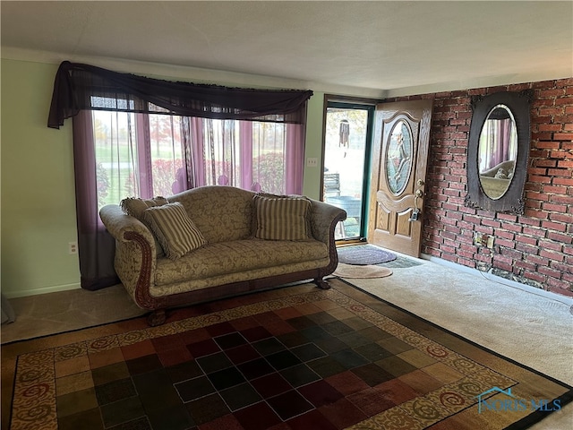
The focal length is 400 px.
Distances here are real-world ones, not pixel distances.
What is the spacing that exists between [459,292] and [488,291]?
0.31m

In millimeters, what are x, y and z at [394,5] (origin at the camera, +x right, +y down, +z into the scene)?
(566, -1097, 2080)

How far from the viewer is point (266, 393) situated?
2.26 m

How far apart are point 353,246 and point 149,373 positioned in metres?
3.62

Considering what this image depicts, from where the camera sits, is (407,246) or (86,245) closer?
(86,245)

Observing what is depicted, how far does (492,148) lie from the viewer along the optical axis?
4203mm

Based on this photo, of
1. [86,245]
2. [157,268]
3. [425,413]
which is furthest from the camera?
[86,245]

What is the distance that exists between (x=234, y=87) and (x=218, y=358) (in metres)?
2.85

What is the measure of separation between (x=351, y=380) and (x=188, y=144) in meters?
2.75

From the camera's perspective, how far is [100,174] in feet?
12.2

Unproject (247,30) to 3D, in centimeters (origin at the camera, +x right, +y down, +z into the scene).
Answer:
(-26, -121, 260)

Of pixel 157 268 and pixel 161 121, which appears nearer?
pixel 157 268

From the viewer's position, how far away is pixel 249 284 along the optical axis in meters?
3.45

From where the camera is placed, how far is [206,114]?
13.2 feet

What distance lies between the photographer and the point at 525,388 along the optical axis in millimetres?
2389

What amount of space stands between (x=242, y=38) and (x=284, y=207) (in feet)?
5.40

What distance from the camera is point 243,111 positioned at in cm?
428

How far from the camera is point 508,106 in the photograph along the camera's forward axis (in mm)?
4012

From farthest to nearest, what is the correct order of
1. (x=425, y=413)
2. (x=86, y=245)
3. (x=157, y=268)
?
(x=86, y=245)
(x=157, y=268)
(x=425, y=413)

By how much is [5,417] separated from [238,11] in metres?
2.45

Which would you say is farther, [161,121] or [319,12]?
[161,121]

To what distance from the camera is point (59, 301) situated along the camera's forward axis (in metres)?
3.44

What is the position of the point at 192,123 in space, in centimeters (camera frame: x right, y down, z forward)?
(-95, -93, 403)
